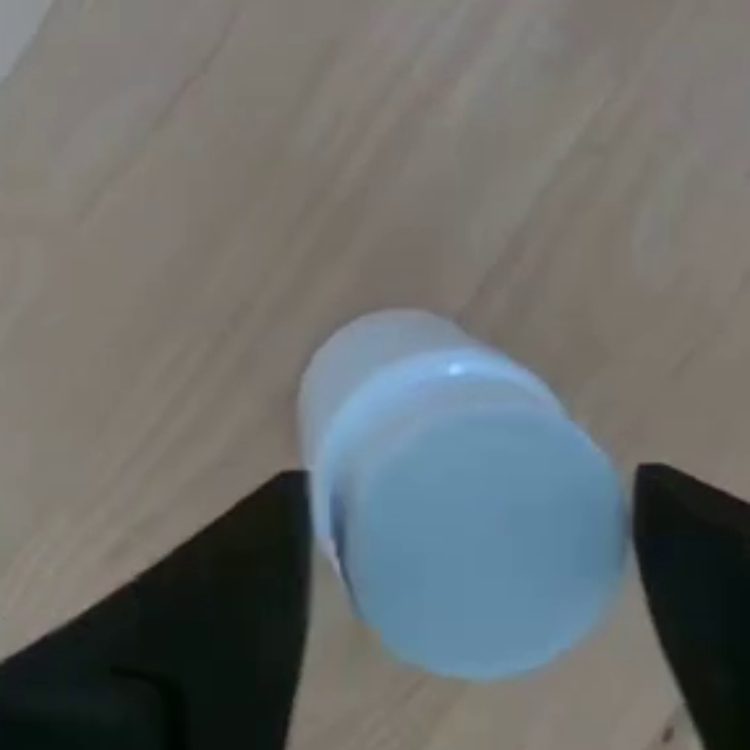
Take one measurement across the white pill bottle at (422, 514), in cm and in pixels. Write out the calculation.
Physical size ≈ 3.2 cm
Opposite edges: (345, 581), (558, 400)
Size in pixels = sqrt((558 - 345)^2 + (581 - 400)^2) = 280 px
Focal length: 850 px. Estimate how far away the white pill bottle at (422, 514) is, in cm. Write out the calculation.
Distance from the camera = focal length * physical size / size in pixels = 850 * 3.2 / 280 = 9.7 cm
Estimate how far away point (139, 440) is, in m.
0.165
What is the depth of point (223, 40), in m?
0.155
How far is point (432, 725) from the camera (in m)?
0.184
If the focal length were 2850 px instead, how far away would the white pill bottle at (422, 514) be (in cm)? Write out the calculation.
Distance from the camera = focal length * physical size / size in pixels = 2850 * 3.2 / 280 = 32.6 cm
